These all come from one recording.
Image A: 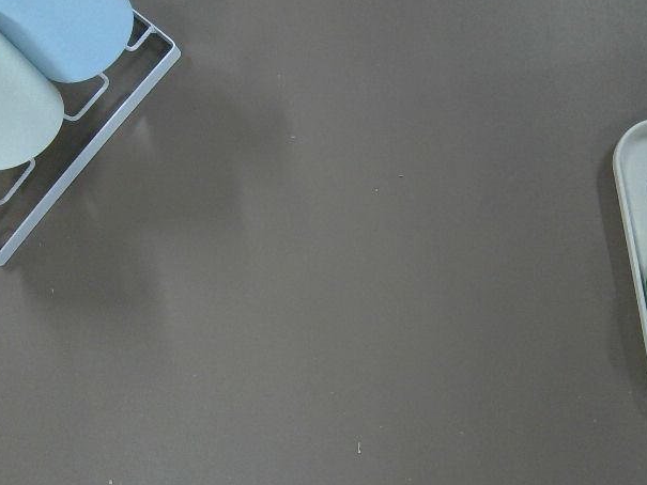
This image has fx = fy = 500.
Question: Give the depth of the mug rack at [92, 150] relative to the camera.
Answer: 39.6 cm.

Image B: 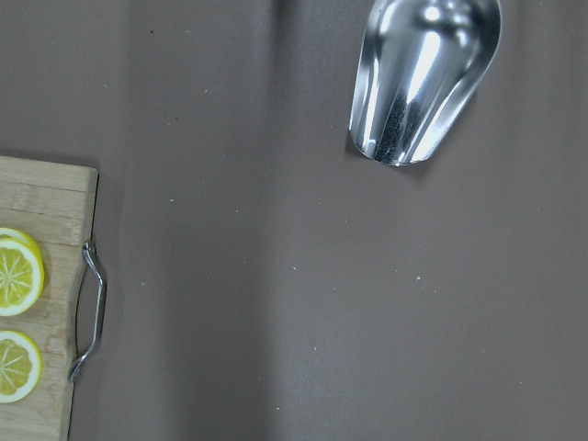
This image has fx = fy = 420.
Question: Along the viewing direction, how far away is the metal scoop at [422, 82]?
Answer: 32.9 cm.

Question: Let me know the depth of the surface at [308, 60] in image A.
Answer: 40.1 cm.

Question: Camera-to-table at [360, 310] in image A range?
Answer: 37.6 cm.

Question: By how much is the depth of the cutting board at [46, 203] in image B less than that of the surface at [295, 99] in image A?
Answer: 5.2 cm.

